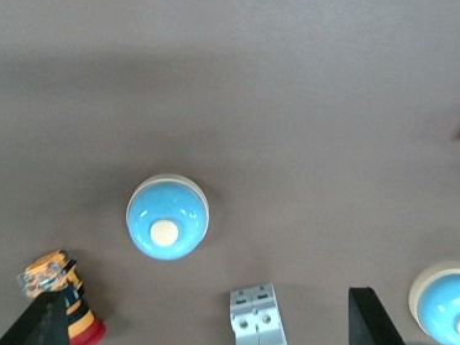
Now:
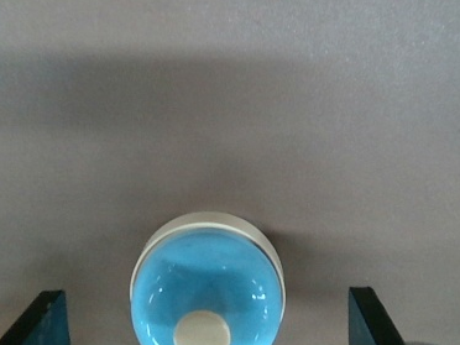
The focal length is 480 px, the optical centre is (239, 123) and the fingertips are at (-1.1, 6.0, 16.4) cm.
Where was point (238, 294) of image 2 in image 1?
[182, 212]
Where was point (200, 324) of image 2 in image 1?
[164, 226]
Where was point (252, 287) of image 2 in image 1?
[190, 209]
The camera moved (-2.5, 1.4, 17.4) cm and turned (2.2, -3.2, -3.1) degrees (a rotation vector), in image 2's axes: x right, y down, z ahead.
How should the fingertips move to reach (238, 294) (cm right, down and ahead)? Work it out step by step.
Same point in image 1: (182, 212)
Lens distortion: small
With the camera's turn undone = (182, 212) rotated by (-2.2, 3.2, 3.1) degrees = (203, 228)
Disparity in y = 228 − 294 = -66 px
Pixels from centre = 228 − 123 = 105 px
Depth = (focal length × move down − pixels from centre × move ahead) / disparity = (480 × 1.4 − 105 × 17.4) / (-66) = (672 − 1827) / (-66) = -1155 / (-66) = 17.5 cm
Right of the camera = (x − centre x) × depth / focal length = (238 − 239) × 17.5 / 480 = 0.0 cm
Down from the camera = (y − centre y) × depth / focal length = (294 − 123) × 17.5 / 480 = 6.2 cm
Offset = (right, down, depth) − fingertips = (0.0, 6.2, 17.5) − (-1.1, 6.0, 16.4) = (1.1, 0.2, 1.1) cm
Would the fingertips close on that exact spot? maybe
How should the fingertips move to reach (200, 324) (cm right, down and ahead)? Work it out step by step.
Same point in image 1: (164, 226)
Lens distortion: small
With the camera's turn undone = (164, 226) rotated by (-2.2, 3.2, 3.1) degrees = (185, 241)
Disparity in y = 241 − 324 = -83 px
Pixels from centre = 241 − 123 = 118 px
Depth = (focal length × move down − pixels from centre × move ahead) / disparity = (480 × 1.4 − 118 × 17.4) / (-83) = (672 − 2053.2) / (-83) = -1381.2 / (-83) = 16.6 cm
Right of the camera = (x − centre x) × depth / focal length = (200 − 239) × 16.6 / 480 = -1.3 cm
Down from the camera = (y − centre y) × depth / focal length = (324 − 123) × 16.6 / 480 = 7.0 cm
Offset = (right, down, depth) − fingertips = (-1.3, 7.0, 16.6) − (-1.1, 6.0, 16.4) = (-0.2, 1.0, 0.2) cm
Would the fingertips close on that exact spot? maybe
